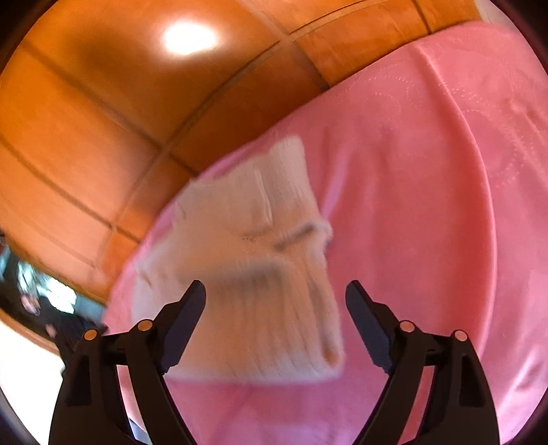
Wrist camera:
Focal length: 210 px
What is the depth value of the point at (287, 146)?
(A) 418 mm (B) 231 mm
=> B
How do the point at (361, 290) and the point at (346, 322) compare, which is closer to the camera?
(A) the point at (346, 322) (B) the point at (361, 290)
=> B
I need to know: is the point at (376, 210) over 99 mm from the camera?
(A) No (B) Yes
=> B
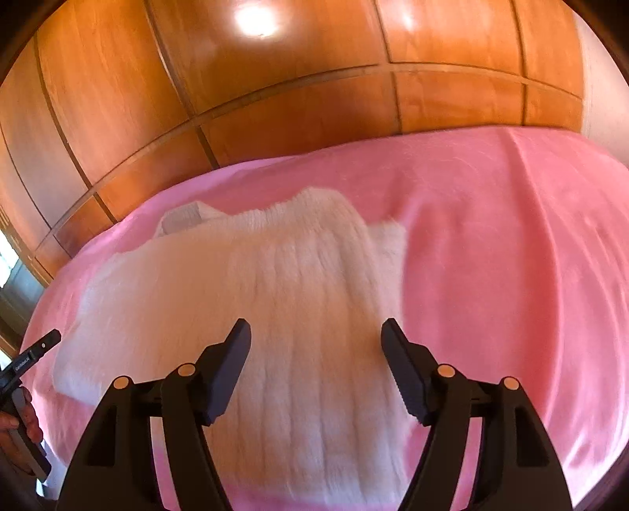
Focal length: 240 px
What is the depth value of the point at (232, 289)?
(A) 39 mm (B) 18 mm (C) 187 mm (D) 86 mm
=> C
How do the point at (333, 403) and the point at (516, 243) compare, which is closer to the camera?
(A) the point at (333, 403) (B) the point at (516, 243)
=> A
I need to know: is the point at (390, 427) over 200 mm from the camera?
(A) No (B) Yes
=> A
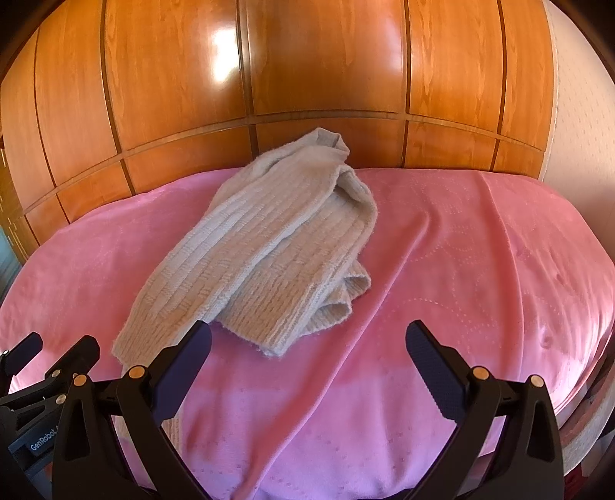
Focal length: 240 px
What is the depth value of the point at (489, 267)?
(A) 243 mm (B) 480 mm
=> A
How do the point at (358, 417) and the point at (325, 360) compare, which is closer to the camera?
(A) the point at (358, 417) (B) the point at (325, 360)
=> A
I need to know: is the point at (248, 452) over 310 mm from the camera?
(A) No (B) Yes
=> A
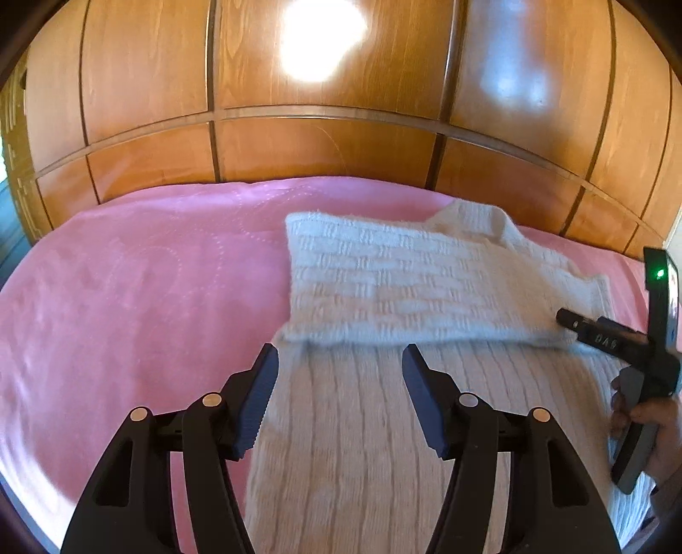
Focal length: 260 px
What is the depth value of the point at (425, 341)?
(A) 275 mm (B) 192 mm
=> B
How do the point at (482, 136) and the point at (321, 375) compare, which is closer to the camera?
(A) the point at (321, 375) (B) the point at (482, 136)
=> A
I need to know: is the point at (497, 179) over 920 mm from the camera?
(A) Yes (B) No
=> B
